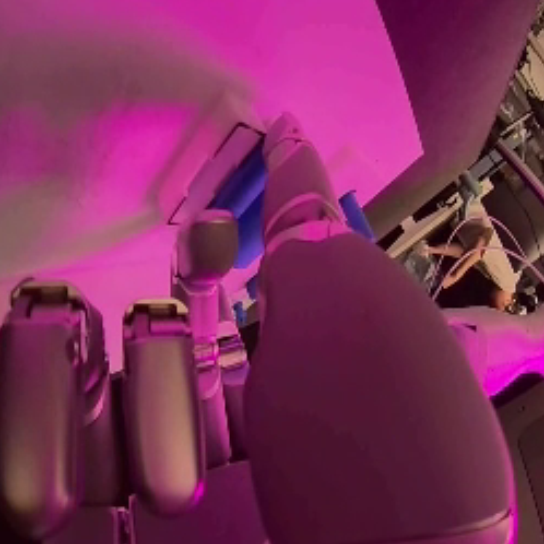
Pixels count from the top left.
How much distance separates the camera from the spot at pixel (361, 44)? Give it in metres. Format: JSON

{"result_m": 0.121}

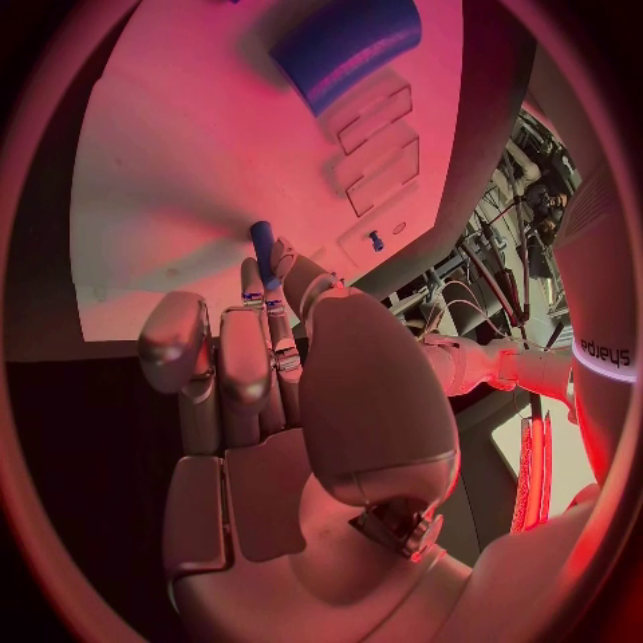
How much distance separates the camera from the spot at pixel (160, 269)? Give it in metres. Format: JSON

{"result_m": 0.112}

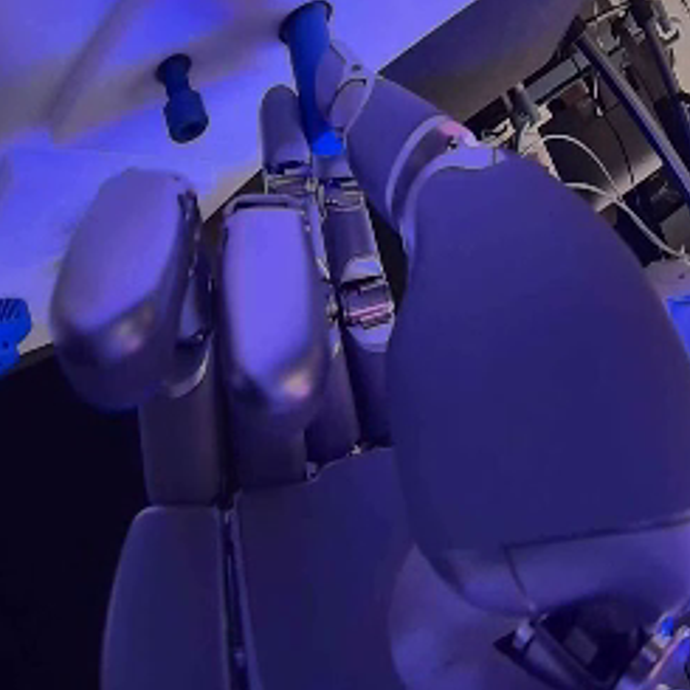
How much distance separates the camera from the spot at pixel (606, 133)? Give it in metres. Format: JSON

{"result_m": 1.121}

